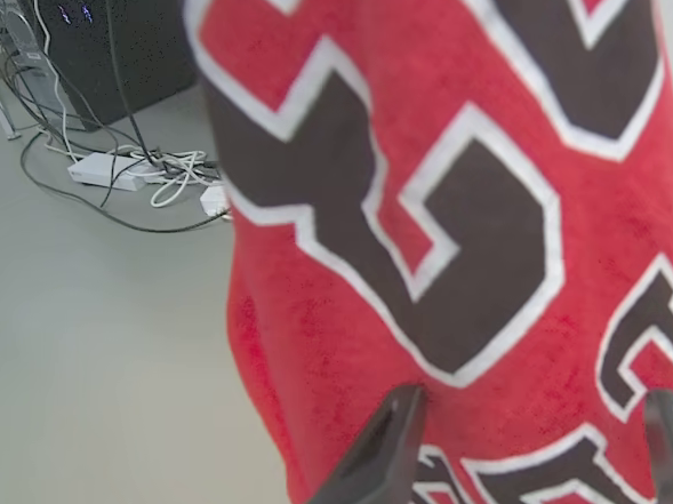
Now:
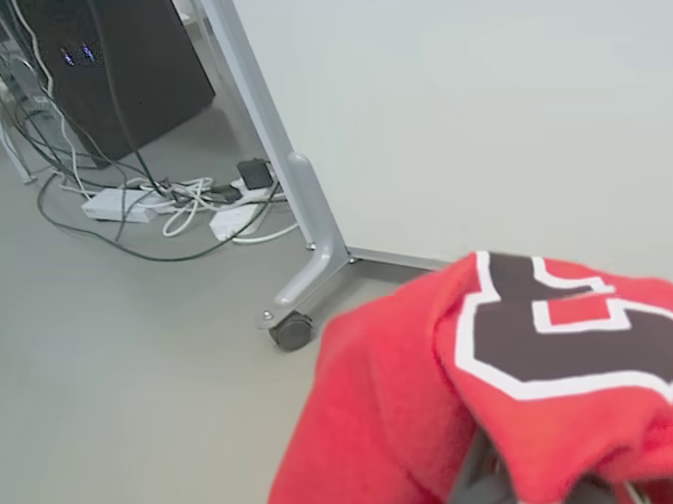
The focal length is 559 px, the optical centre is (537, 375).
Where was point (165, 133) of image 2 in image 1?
[157, 101]
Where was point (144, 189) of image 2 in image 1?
[135, 156]
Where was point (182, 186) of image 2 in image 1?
[174, 158]
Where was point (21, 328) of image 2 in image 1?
out of view
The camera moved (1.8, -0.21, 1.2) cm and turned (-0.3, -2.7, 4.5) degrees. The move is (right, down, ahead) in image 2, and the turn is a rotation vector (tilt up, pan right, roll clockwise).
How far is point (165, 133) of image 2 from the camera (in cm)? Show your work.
Match in image 1: (157, 101)
Lens distortion: too large to triangulate
Depth by eye ≈ 176.4 cm
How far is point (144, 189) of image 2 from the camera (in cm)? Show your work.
Match in image 1: (135, 156)
Lens distortion: too large to triangulate
Depth by eye ≈ 135.3 cm
